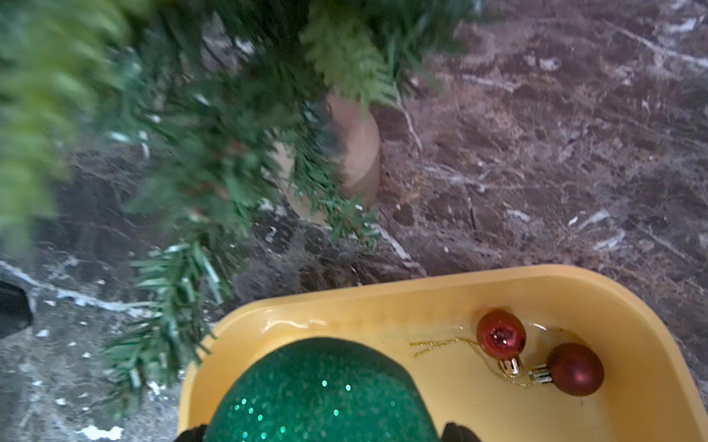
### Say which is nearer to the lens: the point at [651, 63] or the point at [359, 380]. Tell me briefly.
The nearer one is the point at [359, 380].

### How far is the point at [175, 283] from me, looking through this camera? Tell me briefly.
11.4 centimetres.

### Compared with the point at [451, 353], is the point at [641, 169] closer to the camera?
no

